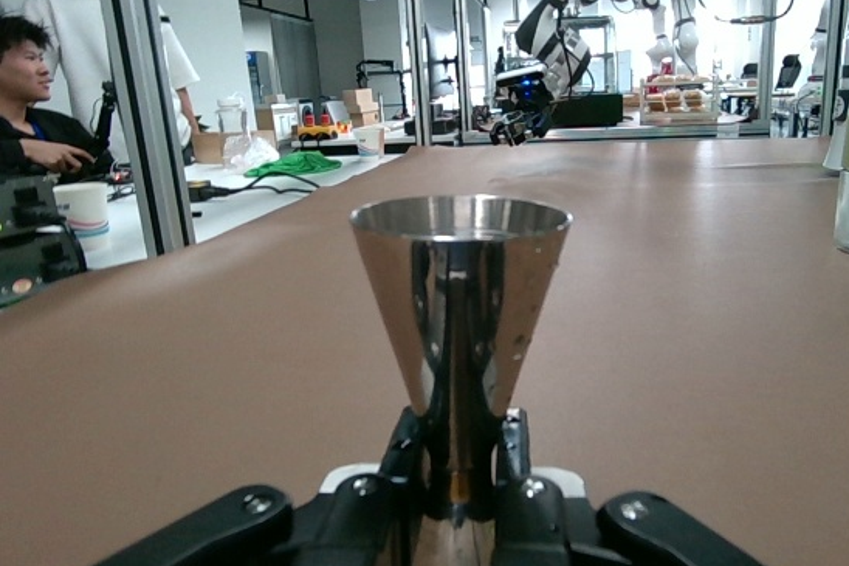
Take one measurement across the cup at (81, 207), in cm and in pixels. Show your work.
Physical size ≈ 9.0 cm
Endpoints: (79, 183), (85, 249)
Size in the image = √((85 - 79)² + (249 - 183)²) = 66 px
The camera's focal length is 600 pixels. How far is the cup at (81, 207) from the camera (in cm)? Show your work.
Depth = focal length × physical size / size in the image = 600 × 9.0 / 66 = 81.8 cm
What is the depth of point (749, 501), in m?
0.263
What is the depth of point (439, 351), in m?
0.113
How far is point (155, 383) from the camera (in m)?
0.394
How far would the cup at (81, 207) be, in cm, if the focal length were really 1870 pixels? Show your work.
Depth = focal length × physical size / size in the image = 1870 × 9.0 / 66 = 255.0 cm
